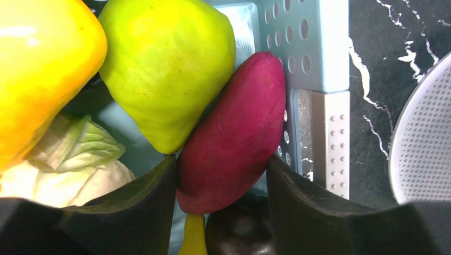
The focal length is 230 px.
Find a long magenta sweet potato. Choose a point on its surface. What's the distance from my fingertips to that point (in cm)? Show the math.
Where the fingertips would meet: pixel (222, 159), depth ≈ 14.9 cm
Long magenta sweet potato: pixel (231, 145), depth ≈ 12.3 cm
Forward = object depth - fingertip depth = 12.3 - 14.9 = -2.6 cm
Right of the fingertips ≈ 0.5 cm
Down from the fingertips ≈ -1.1 cm
Distance = sqrt(forward^2 + right^2 + down^2) = sqrt((-2.6)^2 + 0.5^2 + (-1.1)^2) = 2.9 cm
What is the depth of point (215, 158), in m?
0.13
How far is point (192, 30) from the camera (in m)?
0.10
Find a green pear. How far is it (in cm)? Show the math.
Pixel: (166, 71)
Edges: (100, 77), (230, 77)
Size in the image = 230 - 100 = 130 px
True size ≈ 6.2 cm
Depth = focal length * true size / size in the image = 230 * 6.2 / 130 = 11.0 cm
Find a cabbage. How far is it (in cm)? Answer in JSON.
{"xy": [71, 170], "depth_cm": 12.1}
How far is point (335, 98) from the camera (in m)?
0.09
